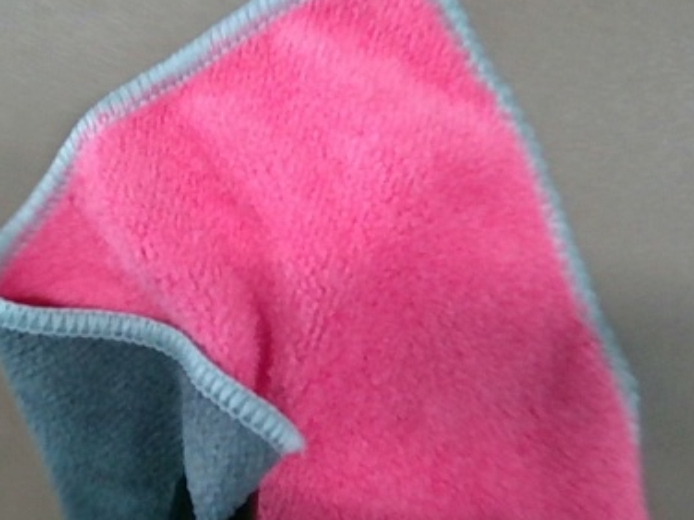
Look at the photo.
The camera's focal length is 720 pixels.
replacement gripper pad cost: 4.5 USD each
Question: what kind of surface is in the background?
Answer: Plain grey-brown surface

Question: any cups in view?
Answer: No

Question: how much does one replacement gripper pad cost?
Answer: One replacement gripper pad costs 4.5 USD.

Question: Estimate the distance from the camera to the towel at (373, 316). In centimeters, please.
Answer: 15.6

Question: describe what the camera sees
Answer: A fuzzy pink cloth with light blue stitched edging, with one corner folded over to show a blue-grey underside, against a plain grey-brown background.

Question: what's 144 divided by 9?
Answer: 16

